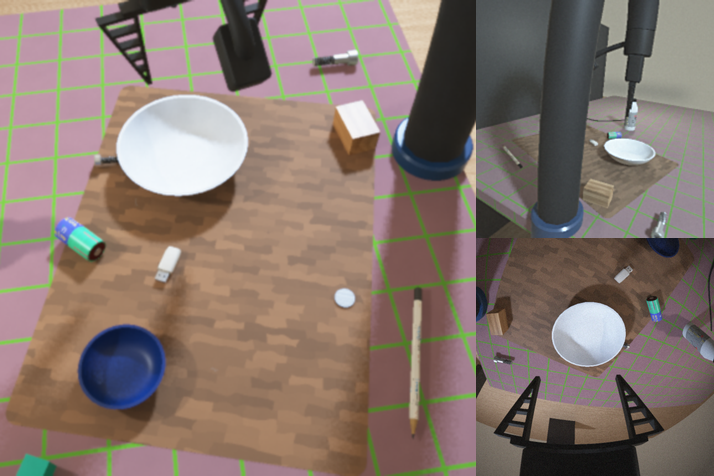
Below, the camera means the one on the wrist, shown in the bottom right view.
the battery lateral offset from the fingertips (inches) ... 6.1 to the right
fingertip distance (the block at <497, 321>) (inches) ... 8.2
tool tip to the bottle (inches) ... 11.8
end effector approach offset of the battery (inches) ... 4.7
